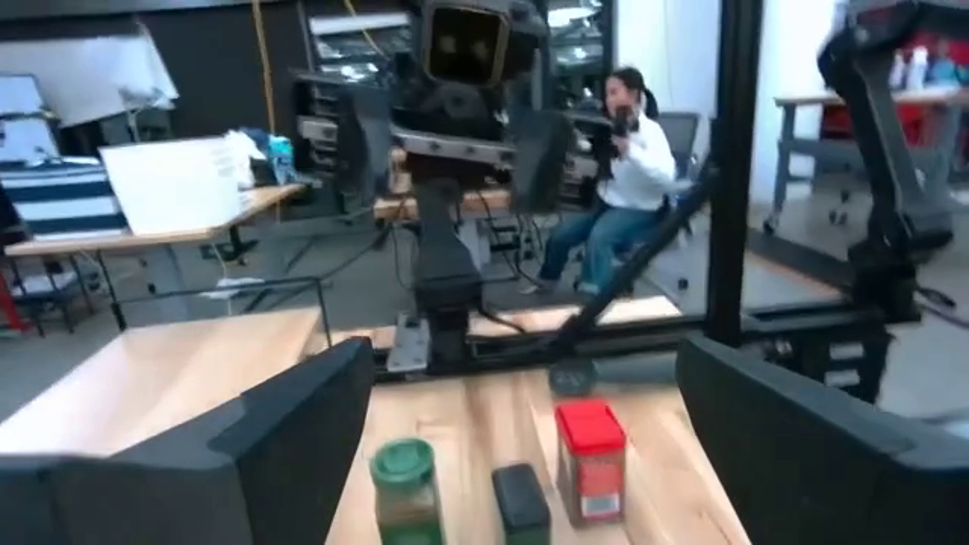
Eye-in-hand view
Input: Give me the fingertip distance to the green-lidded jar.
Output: 260 millimetres
